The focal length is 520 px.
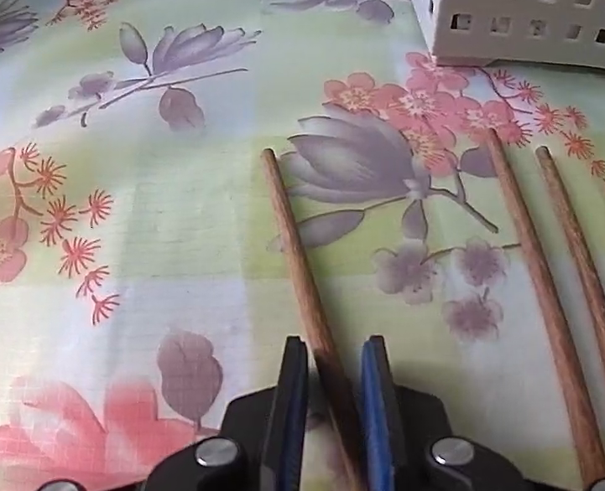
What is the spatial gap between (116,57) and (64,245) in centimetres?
10.1

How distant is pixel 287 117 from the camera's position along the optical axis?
7.33 inches

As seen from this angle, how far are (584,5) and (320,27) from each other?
0.384 feet

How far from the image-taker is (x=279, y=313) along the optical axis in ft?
0.469

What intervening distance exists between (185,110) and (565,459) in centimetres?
17.3

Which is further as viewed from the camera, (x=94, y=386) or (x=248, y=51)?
(x=248, y=51)

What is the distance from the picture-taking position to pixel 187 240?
0.157m

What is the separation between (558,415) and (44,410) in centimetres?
14.1

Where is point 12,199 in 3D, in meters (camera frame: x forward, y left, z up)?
(0.166, 0.105, 0.016)

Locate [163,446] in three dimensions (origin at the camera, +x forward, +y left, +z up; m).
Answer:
(0.123, 0.036, -0.051)

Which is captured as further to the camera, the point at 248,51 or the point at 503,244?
the point at 248,51

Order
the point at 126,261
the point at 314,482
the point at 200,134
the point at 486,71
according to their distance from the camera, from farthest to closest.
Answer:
the point at 486,71 > the point at 200,134 > the point at 126,261 > the point at 314,482

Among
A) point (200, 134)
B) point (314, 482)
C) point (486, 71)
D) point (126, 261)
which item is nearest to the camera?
point (314, 482)

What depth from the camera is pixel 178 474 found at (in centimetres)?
7.5

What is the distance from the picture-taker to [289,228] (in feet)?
0.522

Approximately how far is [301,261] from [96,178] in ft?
0.261

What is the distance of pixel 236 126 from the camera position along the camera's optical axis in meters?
0.184

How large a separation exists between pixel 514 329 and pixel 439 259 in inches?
1.23

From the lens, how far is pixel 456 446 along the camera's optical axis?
0.079 meters

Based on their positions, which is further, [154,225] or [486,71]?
[486,71]

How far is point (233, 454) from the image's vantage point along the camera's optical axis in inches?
3.16

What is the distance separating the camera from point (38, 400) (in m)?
0.128

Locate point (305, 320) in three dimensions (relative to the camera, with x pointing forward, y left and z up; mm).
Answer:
(141, -1, -21)
